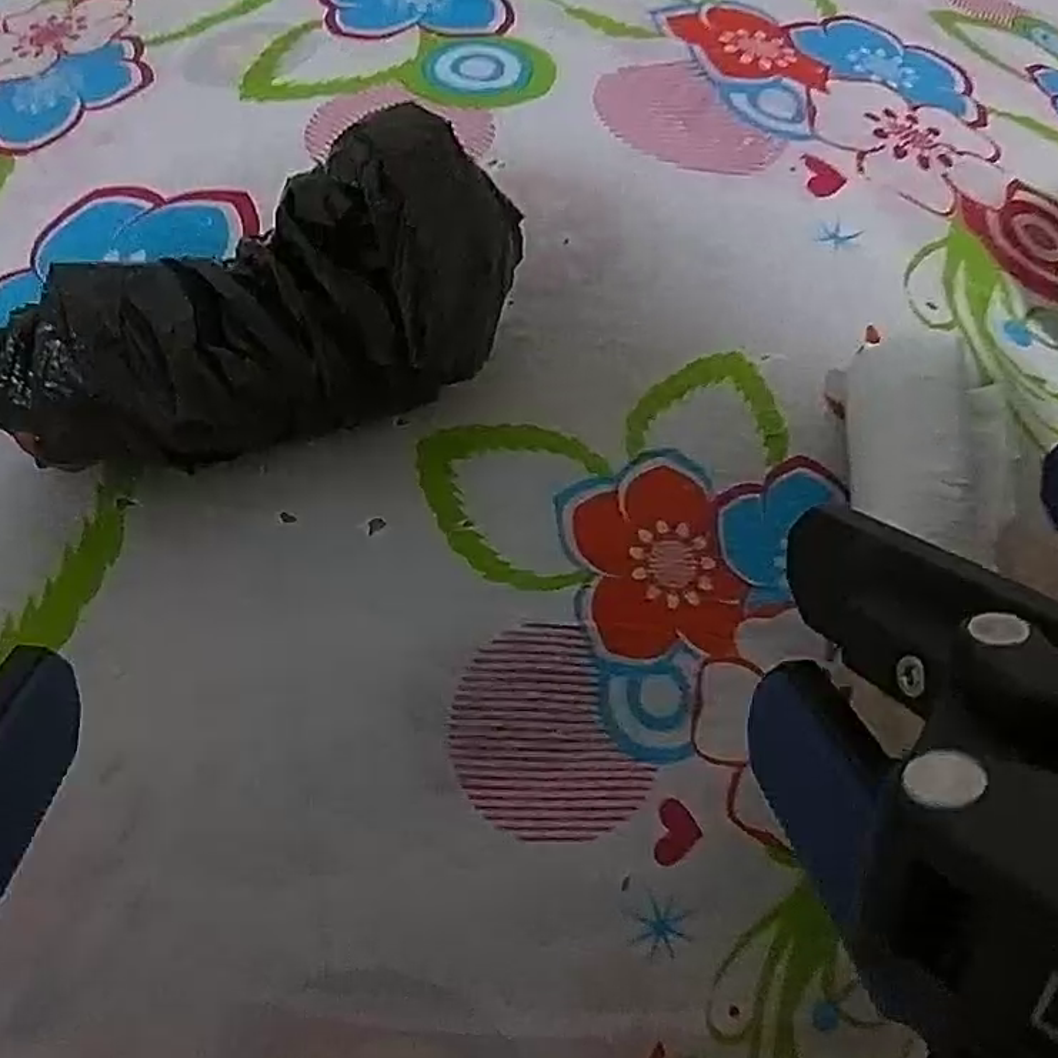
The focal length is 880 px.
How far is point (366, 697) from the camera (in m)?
0.140
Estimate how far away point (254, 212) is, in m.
0.222
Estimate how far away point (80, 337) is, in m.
0.150
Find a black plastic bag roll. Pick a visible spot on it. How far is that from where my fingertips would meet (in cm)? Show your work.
Where the fingertips would meet: pixel (408, 641), depth ≈ 13.1 cm
Black plastic bag roll: pixel (371, 294), depth ≈ 16.0 cm
Ahead = object depth - fingertip depth = 16.0 - 13.1 = 2.9 cm
Right of the fingertips ≈ -0.7 cm
Down from the fingertips ≈ -5.6 cm
Straight-line distance = √(ahead² + right² + down²) = √(2.9² + (-0.7)² + (-5.6)²) = 6.3 cm
